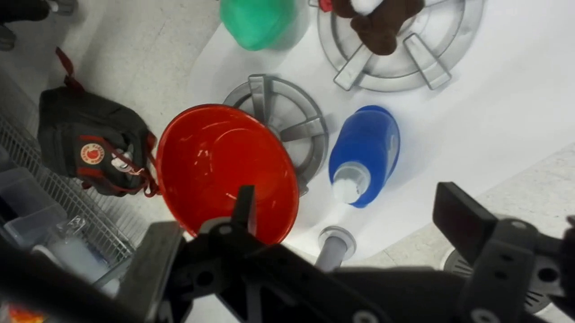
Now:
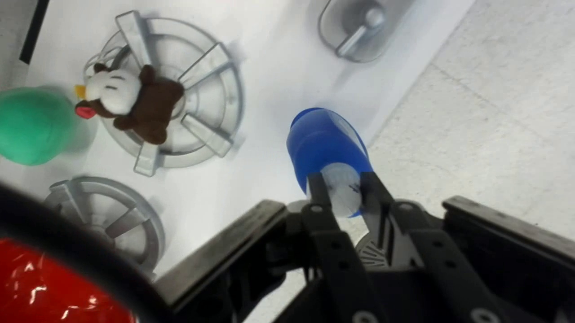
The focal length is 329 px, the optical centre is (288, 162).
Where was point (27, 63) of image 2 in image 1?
out of view
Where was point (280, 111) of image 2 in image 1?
[514, 57]
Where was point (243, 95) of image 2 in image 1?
[477, 29]
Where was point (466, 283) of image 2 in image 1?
on the gripper
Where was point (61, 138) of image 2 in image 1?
[281, 30]
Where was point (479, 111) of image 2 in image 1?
out of view
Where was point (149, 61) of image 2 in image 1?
out of view
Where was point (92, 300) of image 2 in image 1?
hidden
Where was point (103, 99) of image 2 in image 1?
out of view
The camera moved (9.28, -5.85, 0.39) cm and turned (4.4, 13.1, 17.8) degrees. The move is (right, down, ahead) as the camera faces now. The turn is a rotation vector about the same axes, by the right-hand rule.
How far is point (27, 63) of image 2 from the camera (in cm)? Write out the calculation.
Same point in image 1: out of view, so can't triangulate
Depth: about 30.3 cm
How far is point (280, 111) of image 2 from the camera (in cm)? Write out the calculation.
Same point in image 1: (514, 57)
Lens distortion: small
Corrected for the turn = (514, 57) rotated by (-4.4, -13.1, -17.8) degrees = (382, 48)
Parallax in x = 382 - 280 = 102 px
Pixels from centre = 382 - 288 = 94 px
Depth = (focal length * move right - pixels from centre * move ahead) / parallax = (329 * 9.28 - 94 * 0.39) / 102 = (3053.12 - 36.66) / 102 = 3016.46 / 102 = 29.6 cm
